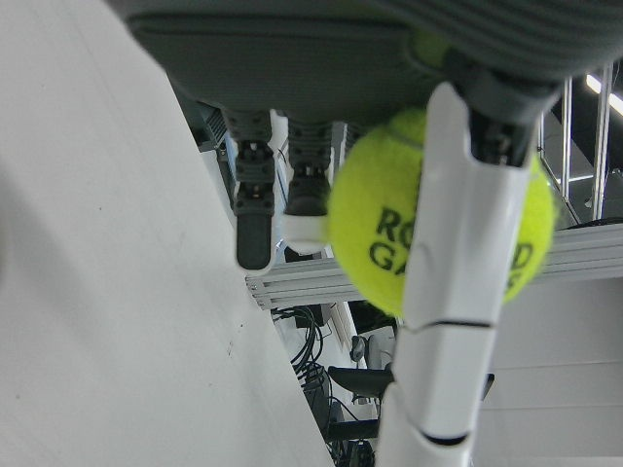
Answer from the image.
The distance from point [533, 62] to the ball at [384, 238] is 62 mm.
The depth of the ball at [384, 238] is 127 mm.
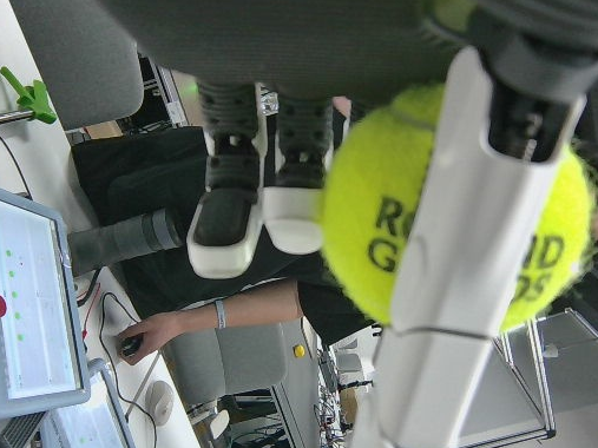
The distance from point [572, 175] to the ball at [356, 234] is 51 mm.
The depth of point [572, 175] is 122 mm.
